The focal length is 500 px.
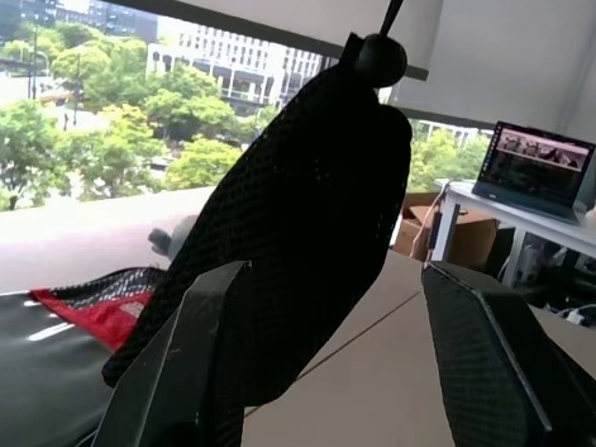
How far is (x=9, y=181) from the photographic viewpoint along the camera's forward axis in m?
0.80

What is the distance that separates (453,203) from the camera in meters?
1.18

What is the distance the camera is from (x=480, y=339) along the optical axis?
74 mm

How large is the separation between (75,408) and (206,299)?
0.793 feet

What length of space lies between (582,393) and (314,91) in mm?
109

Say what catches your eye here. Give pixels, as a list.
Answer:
- black drawstring pouch (289, 227)

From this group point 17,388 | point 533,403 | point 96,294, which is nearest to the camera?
point 533,403

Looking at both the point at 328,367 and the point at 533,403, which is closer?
the point at 533,403

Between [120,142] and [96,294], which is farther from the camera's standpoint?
[120,142]

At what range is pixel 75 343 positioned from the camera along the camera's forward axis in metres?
0.32

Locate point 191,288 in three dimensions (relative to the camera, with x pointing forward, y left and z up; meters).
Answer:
(0.081, 0.017, -0.011)

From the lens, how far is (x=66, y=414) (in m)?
0.27

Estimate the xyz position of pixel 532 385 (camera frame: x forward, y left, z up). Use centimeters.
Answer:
(6.3, -3.0, -2.1)

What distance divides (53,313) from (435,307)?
0.32 meters

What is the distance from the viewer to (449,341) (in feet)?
0.29

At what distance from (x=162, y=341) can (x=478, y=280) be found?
5.4cm

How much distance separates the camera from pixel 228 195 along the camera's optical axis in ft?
0.48

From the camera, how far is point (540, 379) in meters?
0.06
